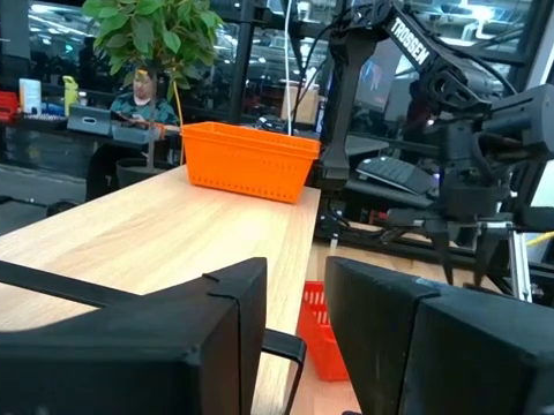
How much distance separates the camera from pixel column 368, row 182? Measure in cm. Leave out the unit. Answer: 94
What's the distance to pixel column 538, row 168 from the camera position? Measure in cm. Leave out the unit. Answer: 57
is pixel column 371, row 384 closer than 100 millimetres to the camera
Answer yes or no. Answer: Yes
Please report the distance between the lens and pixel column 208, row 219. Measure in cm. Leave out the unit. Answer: 33
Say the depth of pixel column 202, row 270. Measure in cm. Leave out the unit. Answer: 24
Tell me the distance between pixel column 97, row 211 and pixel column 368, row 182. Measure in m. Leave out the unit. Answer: 0.74
